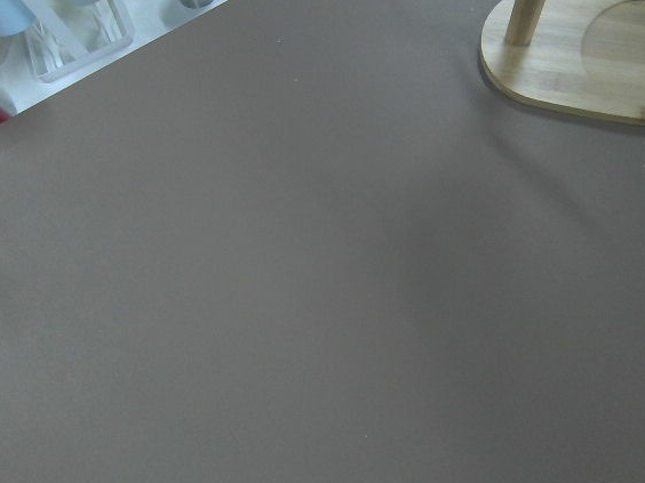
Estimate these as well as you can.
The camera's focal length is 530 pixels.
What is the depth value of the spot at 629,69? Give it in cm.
about 47.5 cm

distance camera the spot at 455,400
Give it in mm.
about 420 mm

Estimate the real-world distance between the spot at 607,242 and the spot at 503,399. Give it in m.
about 0.158 m

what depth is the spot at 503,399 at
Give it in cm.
about 41.6 cm

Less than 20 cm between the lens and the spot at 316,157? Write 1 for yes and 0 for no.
0

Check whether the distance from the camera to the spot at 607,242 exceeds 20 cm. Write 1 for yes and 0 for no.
1

